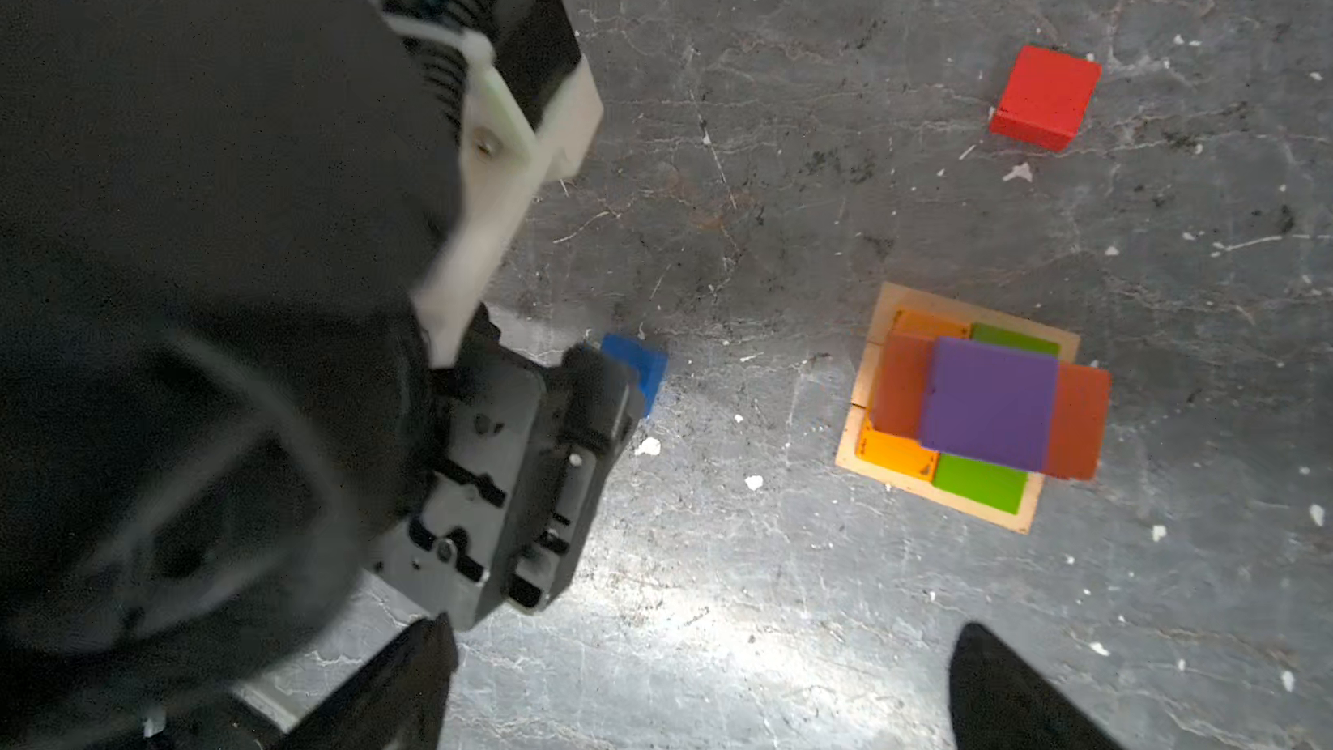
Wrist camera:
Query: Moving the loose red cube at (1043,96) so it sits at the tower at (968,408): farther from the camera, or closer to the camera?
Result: closer
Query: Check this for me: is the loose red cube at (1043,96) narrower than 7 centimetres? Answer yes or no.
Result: yes
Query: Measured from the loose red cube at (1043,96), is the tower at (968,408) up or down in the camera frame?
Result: down
